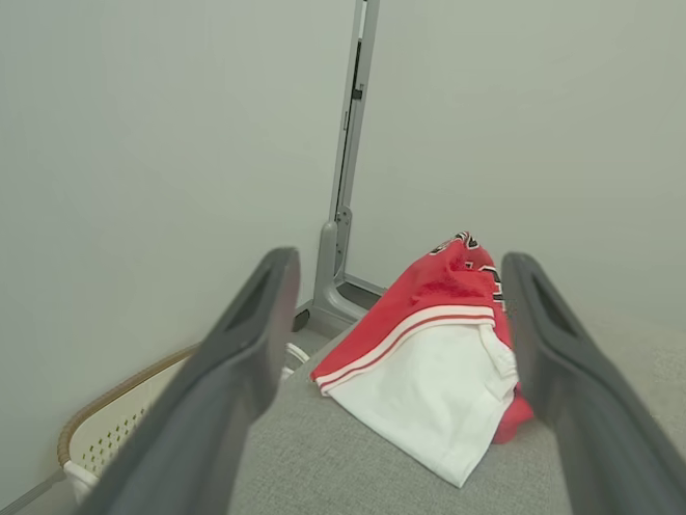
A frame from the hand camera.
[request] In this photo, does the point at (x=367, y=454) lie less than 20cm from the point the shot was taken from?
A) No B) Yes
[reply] A
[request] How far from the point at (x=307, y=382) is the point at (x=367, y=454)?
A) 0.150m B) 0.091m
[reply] B
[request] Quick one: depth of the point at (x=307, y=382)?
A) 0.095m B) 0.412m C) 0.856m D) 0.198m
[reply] B
